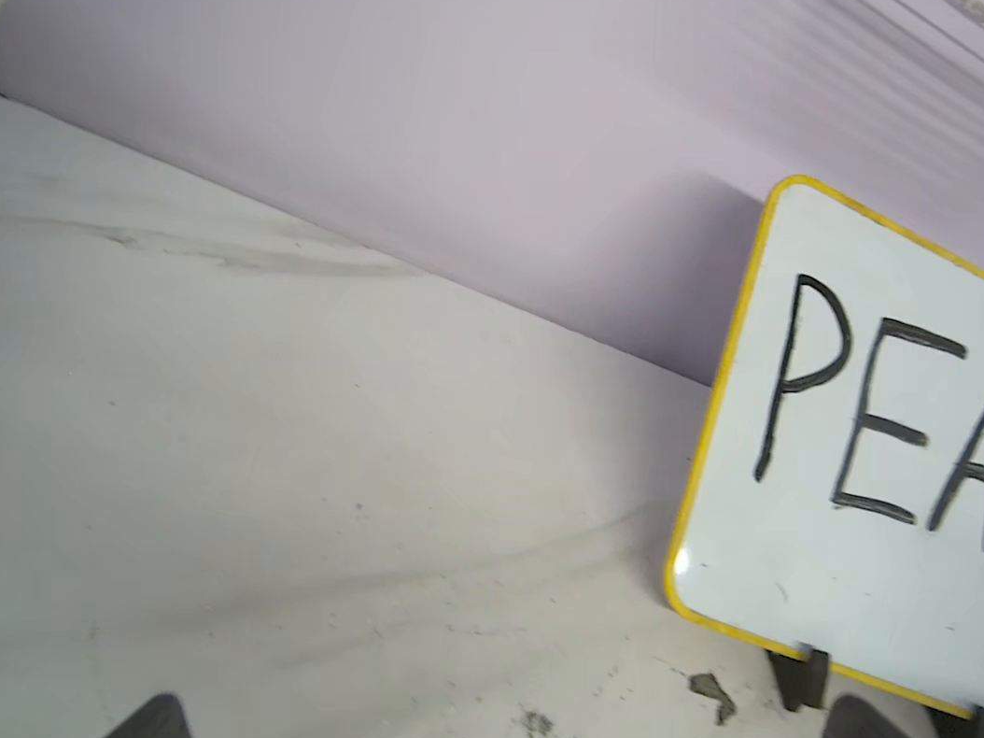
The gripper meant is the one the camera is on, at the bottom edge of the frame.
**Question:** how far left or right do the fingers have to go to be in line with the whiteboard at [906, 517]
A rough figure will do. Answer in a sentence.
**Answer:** Taken left-right from the claw, the whiteboard is located 10 inches to the right.

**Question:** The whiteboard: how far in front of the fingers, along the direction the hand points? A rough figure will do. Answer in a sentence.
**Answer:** Only counting the approach direction, the whiteboard is forward of the fingertip plane by 11 inches.

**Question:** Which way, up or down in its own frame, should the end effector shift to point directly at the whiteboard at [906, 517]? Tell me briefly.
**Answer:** Move down.

